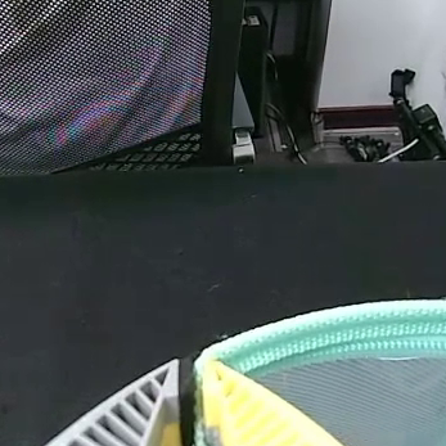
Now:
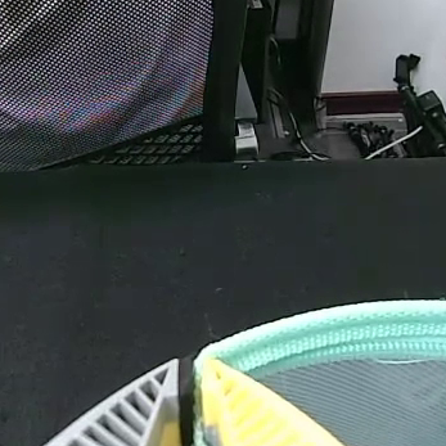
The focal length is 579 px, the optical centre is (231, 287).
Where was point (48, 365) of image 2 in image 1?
[48, 359]
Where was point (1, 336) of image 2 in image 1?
[3, 331]
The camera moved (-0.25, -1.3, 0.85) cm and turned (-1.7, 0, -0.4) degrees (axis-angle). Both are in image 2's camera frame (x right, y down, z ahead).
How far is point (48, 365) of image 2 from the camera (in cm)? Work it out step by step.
Match in image 1: (48, 359)
Lens distortion: small
Without the rotation = (48, 359) rotated by (1.7, 0, 0.4) degrees = (48, 340)
Parallax in y = 340 - 365 = -25 px
Pixels from centre = 340 - 287 = 53 px
Depth = (focal length * move down - pixels from centre * move ahead) / parallax = (579 * (-1.3) - 53 * 0.85) / (-25) = (-752.7 - 45.05) / (-25) = -797.75 / (-25) = 31.9 cm
